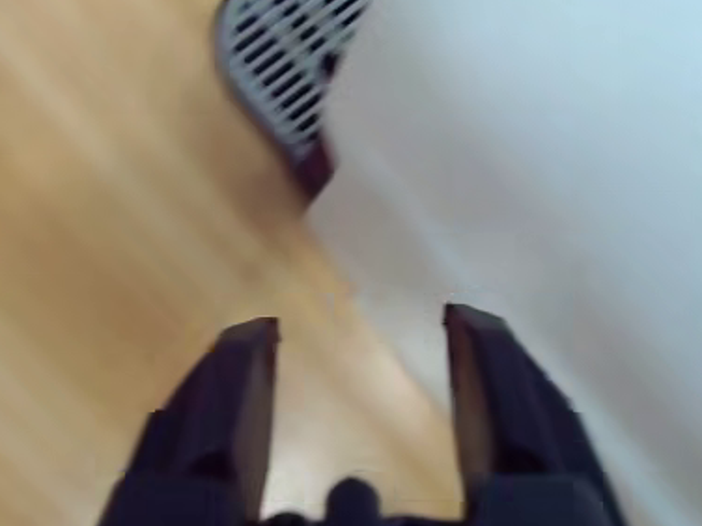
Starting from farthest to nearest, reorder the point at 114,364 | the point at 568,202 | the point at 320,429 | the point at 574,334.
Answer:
the point at 320,429 > the point at 114,364 > the point at 574,334 > the point at 568,202

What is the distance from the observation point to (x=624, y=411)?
0.14 metres

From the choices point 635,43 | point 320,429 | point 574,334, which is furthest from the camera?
point 320,429

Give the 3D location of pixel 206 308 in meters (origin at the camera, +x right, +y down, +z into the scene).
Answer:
(-0.070, 0.022, 0.268)

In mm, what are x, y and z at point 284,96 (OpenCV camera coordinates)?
(-30, -74, 263)

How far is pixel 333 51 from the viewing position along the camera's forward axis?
27.1cm

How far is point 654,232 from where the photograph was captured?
0.11 metres

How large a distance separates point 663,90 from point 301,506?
0.24 meters

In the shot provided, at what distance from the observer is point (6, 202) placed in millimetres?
252

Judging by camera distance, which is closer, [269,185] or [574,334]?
[574,334]

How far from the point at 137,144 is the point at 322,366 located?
0.14 metres

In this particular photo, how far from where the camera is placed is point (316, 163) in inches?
9.86

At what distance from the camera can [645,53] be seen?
0.307 feet

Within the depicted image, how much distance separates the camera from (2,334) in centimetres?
24.5

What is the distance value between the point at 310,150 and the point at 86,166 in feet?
0.34

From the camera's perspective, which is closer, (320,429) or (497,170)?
(497,170)

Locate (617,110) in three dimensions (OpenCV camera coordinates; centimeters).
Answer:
(4.5, -2.6, 10.0)

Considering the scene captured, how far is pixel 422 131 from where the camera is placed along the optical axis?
0.14 m

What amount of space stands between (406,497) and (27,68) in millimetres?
274

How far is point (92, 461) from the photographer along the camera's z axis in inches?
9.75

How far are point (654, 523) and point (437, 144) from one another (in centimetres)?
13.2

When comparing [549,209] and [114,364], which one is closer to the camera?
[549,209]

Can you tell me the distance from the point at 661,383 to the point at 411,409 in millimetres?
175
